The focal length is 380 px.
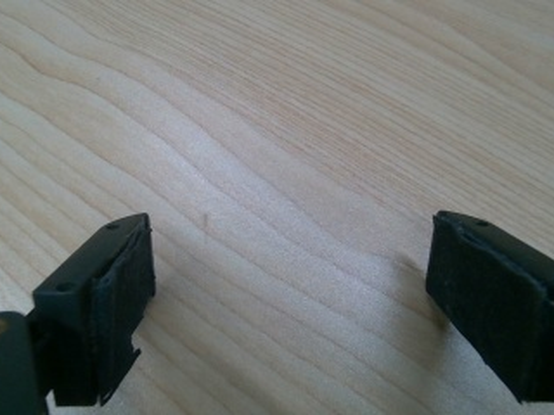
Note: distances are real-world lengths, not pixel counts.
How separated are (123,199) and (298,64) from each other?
0.280ft

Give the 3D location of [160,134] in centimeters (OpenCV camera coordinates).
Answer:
(-4.1, -2.6, 12.9)

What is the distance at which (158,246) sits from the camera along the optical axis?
110 mm

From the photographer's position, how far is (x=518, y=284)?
64mm

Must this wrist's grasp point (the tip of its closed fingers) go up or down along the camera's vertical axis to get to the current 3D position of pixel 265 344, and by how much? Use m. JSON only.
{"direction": "down", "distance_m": 0.030}

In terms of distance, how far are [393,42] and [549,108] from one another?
0.063 metres

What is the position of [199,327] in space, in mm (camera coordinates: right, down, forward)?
(-21, 32, 99)

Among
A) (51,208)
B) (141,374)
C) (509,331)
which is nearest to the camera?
(509,331)

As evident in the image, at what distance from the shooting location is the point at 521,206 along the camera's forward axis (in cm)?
12.3

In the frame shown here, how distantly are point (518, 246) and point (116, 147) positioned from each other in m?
0.116

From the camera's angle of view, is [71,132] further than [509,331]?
Yes

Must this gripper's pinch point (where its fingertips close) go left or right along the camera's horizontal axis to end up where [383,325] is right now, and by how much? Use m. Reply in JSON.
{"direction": "right", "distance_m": 0.026}

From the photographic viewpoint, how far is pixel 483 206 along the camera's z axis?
122mm

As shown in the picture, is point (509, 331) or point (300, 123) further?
point (300, 123)

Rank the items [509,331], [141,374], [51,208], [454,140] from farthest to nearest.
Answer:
[454,140]
[51,208]
[141,374]
[509,331]

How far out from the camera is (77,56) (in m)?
0.147

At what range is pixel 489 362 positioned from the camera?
0.237 feet

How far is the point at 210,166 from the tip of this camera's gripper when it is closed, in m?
0.034

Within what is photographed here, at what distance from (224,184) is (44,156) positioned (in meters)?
0.062

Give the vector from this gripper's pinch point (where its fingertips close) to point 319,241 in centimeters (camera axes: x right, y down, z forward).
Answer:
(1.0, 0.4, 0.1)

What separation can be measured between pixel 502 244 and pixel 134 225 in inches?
2.85

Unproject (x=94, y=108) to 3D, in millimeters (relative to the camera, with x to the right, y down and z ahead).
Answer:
(-67, -36, 134)

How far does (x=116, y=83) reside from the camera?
140 mm

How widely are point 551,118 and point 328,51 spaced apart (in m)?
0.086

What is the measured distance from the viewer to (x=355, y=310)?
0.104 meters

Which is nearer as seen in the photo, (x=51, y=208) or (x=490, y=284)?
(x=490, y=284)

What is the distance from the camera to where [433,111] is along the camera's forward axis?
0.141 meters
